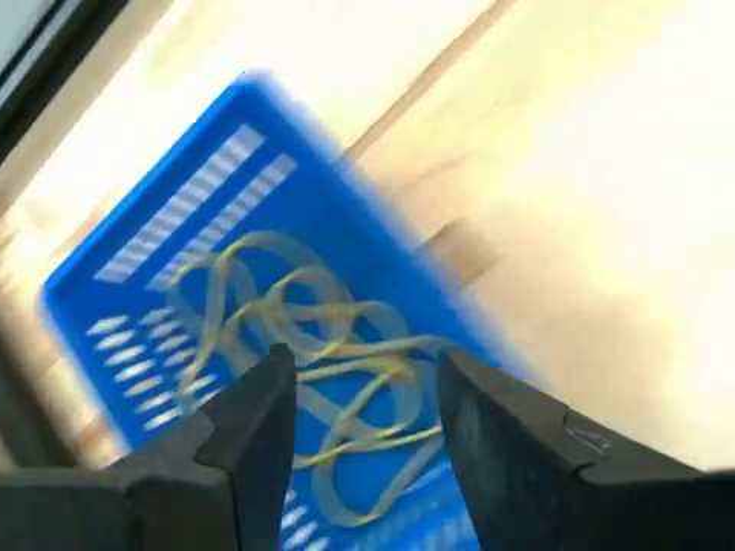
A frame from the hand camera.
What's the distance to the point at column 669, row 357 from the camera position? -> 17.2 cm
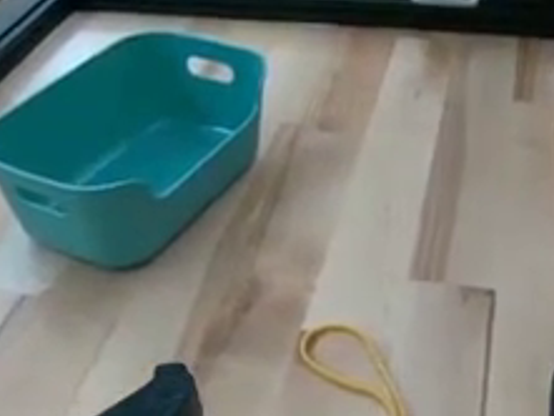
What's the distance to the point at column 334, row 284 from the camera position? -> 40.4 cm
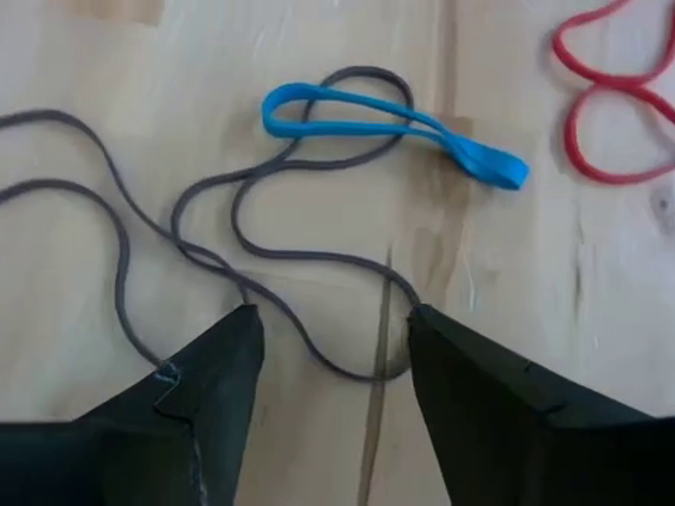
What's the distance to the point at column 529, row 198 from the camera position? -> 14.5 cm
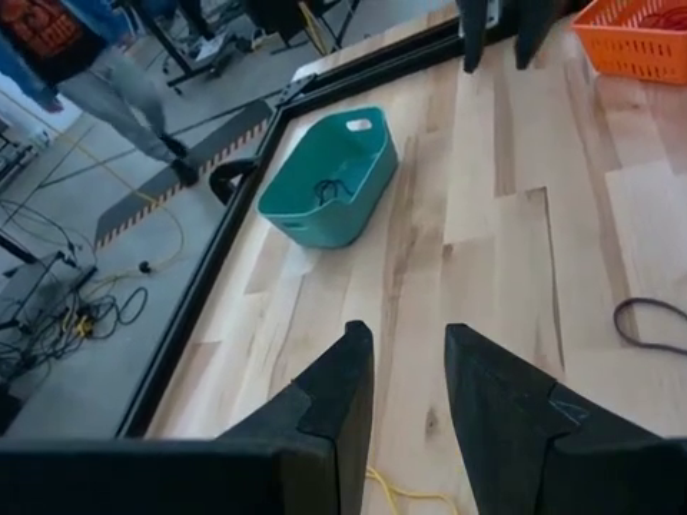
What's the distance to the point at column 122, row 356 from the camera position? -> 212.7 cm
